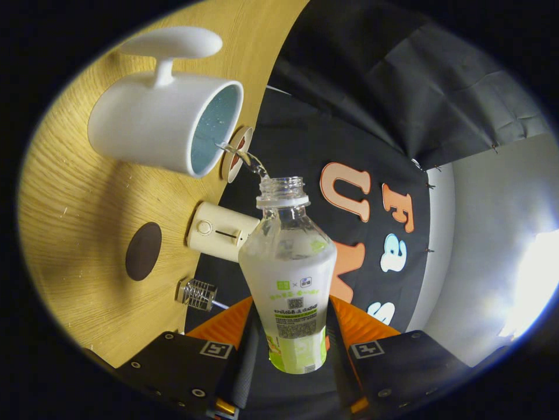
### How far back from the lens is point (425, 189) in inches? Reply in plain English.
The range from the camera to point (425, 189) is 45.9 inches.

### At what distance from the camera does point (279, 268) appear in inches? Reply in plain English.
The distance between the lens and point (279, 268) is 3.4 inches.

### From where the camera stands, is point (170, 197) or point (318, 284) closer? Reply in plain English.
Of point (318, 284) and point (170, 197), the one nearer the lens is point (318, 284).

